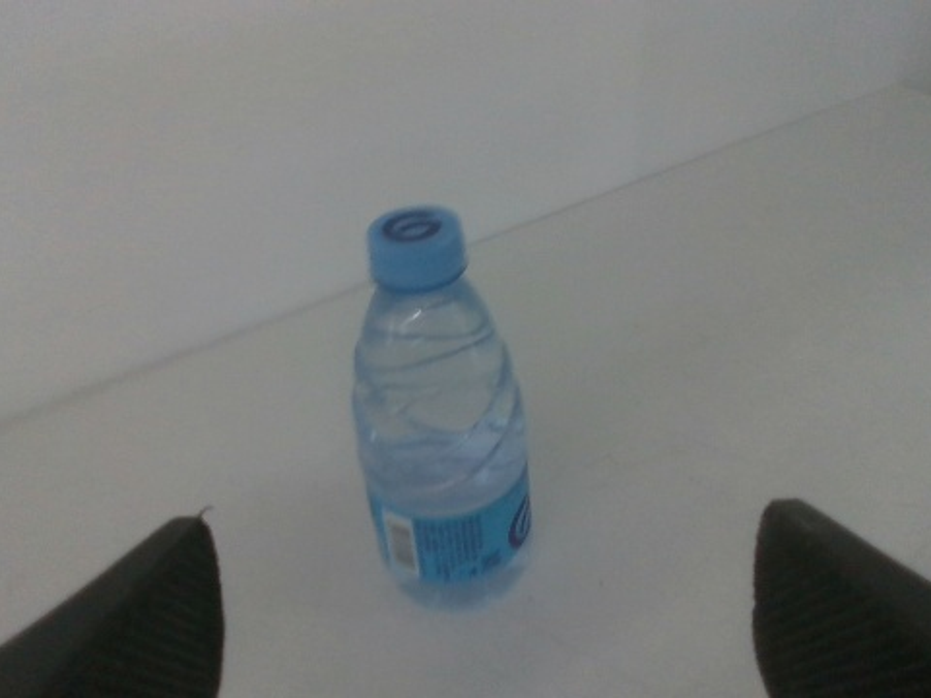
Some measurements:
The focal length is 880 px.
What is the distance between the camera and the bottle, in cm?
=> 29.9 cm.
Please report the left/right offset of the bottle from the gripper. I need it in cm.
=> 1.1 cm left.
